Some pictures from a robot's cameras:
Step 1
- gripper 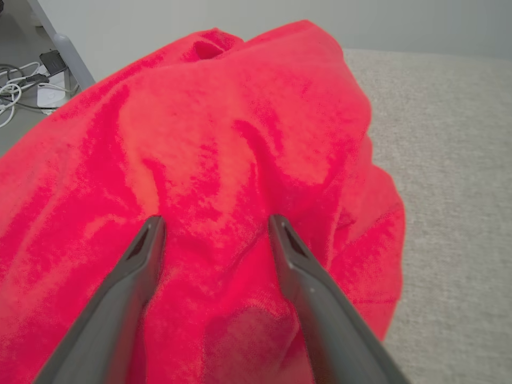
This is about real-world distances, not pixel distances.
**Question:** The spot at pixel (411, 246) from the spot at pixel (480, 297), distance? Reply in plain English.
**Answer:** I'd say 0.038m.

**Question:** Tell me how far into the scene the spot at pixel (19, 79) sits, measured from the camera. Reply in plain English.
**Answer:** About 0.843m.

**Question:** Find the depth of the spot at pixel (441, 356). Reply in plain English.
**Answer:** 0.122m from the camera.

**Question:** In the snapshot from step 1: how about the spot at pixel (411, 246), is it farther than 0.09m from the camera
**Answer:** yes

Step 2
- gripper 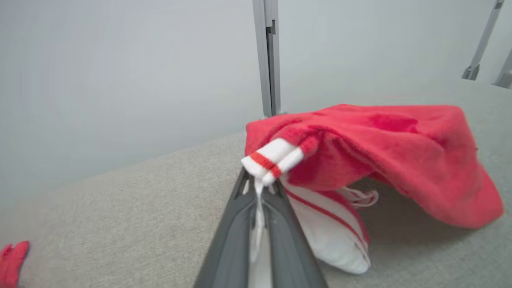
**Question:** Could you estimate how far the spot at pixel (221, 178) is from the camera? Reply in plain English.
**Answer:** That's 0.261m.

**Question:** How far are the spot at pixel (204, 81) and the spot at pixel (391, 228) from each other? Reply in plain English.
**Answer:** Looks like 0.513m.

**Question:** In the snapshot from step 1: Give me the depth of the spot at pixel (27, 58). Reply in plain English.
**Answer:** Maybe 0.933m.

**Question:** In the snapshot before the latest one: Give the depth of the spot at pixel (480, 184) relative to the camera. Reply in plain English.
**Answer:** Maybe 0.174m.

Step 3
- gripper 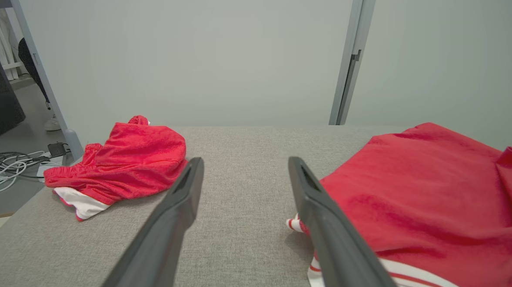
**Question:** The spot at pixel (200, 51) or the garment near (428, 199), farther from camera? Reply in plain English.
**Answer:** The spot at pixel (200, 51) is deeper.

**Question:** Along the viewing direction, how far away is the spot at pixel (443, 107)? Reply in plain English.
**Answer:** Its depth is about 0.780m.

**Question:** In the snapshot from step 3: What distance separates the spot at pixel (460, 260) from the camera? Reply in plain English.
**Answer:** It's about 0.188m away.

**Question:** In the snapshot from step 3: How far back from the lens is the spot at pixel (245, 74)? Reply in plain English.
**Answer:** It's about 0.691m away.

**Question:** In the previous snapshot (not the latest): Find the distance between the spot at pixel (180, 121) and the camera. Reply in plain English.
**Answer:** Maybe 0.580m.

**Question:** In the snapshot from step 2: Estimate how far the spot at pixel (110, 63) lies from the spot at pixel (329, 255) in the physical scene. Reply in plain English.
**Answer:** Looks like 0.550m.

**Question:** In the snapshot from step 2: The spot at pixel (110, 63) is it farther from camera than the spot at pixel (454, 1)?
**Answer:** no

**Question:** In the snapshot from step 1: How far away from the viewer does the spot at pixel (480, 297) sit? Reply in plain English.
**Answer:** It's roughly 0.136m from the lens.

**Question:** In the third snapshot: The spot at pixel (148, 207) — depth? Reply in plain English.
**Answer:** That's 0.250m.

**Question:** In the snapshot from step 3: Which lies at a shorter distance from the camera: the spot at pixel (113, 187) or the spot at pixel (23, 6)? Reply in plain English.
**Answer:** The spot at pixel (113, 187) is closer to the camera.

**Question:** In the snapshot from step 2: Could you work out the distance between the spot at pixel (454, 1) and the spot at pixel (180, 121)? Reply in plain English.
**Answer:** Straight line: 1.021m.

